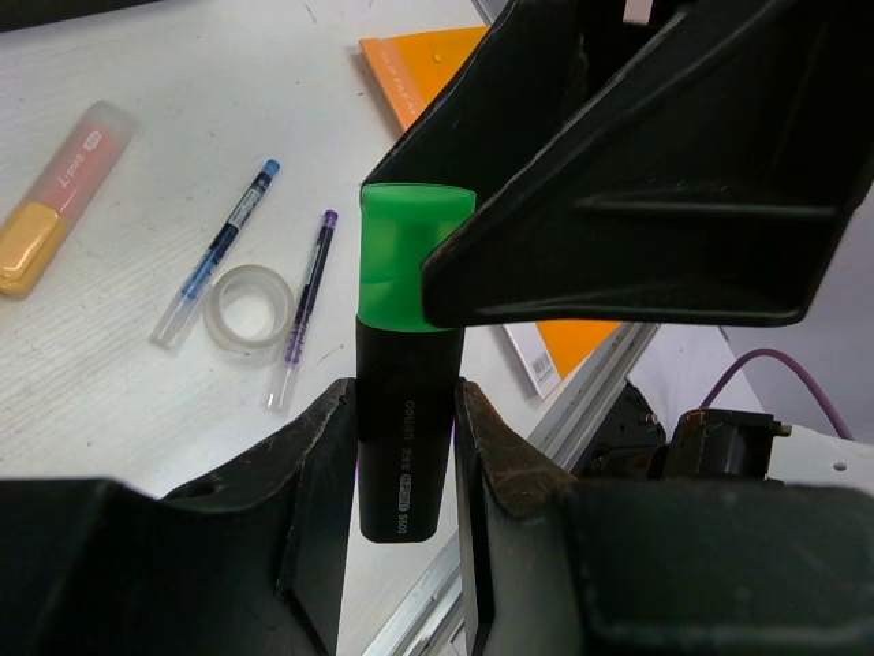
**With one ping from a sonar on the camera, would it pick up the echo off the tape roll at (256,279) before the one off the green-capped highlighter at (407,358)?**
no

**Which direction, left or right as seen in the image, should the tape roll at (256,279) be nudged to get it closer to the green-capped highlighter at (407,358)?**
right

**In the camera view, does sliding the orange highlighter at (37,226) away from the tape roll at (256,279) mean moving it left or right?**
left

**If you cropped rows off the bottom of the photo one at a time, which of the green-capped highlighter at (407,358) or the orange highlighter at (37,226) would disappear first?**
the green-capped highlighter

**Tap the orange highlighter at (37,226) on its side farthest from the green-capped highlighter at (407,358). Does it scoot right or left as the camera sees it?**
right

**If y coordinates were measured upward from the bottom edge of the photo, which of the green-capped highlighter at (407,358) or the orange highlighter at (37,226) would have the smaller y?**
the green-capped highlighter

